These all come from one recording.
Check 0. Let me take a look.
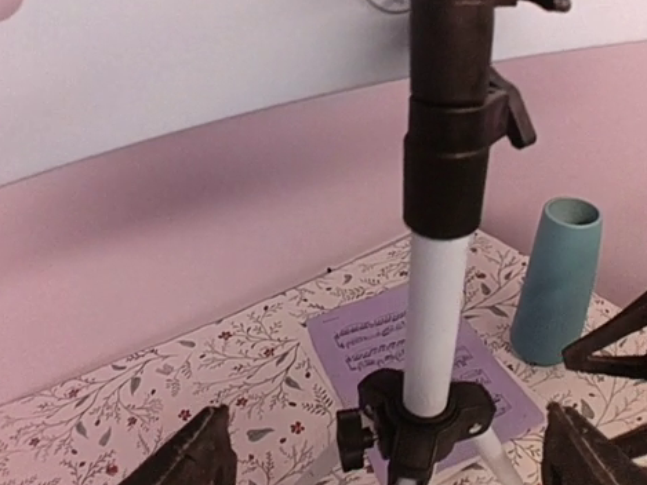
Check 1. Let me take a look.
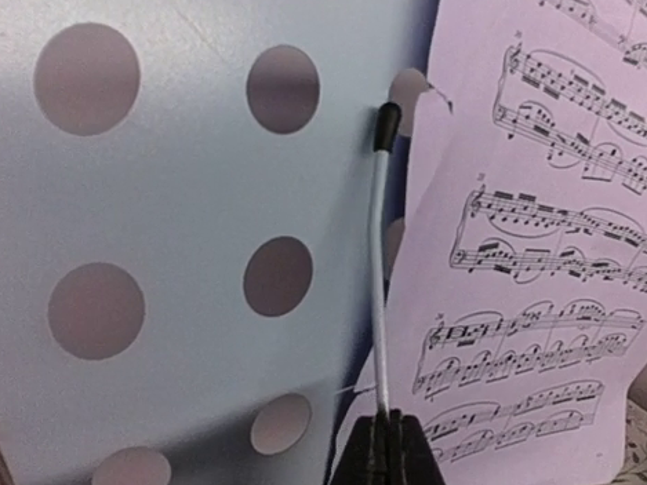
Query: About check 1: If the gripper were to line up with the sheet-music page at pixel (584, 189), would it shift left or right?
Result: right
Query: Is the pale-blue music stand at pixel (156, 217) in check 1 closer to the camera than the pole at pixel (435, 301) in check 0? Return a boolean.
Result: True
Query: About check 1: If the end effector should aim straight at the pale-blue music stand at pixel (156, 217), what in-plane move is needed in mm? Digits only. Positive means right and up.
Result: [-45, +47]
